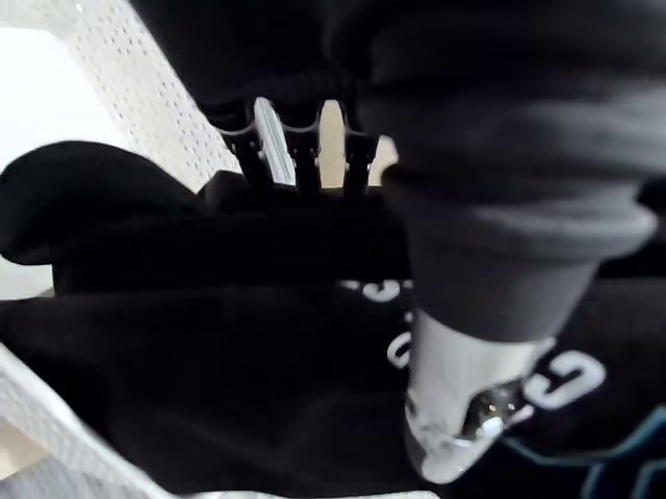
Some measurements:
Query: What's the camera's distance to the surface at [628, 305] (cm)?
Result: about 12.0 centimeters
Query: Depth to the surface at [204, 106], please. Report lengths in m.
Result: about 0.102 meters
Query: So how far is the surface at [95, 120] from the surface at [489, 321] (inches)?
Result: about 14.4 inches
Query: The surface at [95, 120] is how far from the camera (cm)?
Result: about 28.7 centimeters
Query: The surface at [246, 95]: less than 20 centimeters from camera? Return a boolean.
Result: true
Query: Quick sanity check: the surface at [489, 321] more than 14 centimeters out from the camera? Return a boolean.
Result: false
